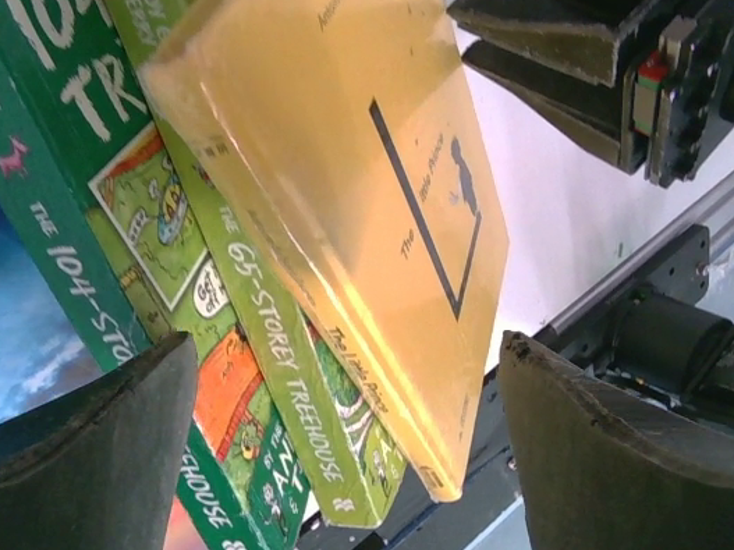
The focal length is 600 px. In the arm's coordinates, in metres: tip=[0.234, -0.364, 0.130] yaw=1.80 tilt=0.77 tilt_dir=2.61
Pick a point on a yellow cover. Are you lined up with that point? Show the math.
Yellow cover: pixel (307, 81)
Spot straight below the gripper: (322, 326)
Error right in the image ≈ 0.002 m
Error up in the image ≈ 0.062 m
Image right, in the arm's axes = (cos(yaw), sin(yaw)) = (cos(1.80), sin(1.80)) = (-0.227, 0.974)
Image up, in the arm's axes = (-sin(yaw), cos(yaw)) = (-0.974, -0.227)
Move = error right × image right + error up × image up = 0.002 × (-0.227, 0.974) + 0.062 × (-0.974, -0.227) = (-0.061, -0.012) m
Target = tip + move = (0.234, -0.364) + (-0.061, -0.012) = (0.173, -0.376) m
Distance to move = √((-0.061)² + (-0.012)²) = 0.062 m
Lined up (within 0.02 m)? 0.062 ≥ 0.02, so no
